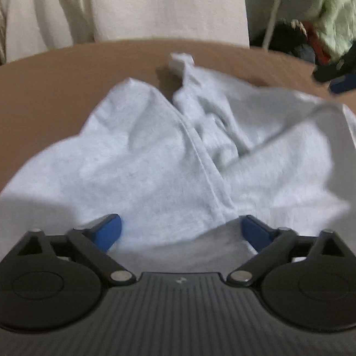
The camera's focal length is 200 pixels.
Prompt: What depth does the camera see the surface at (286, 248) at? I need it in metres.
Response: About 0.075 m

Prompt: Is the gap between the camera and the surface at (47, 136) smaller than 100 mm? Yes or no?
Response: No

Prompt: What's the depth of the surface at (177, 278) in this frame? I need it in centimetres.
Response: About 6.1 cm

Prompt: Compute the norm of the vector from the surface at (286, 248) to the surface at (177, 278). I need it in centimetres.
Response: About 4.9 cm

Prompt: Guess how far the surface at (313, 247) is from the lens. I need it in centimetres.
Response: About 7.2 cm

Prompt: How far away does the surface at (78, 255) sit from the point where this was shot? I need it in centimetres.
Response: About 7.5 cm

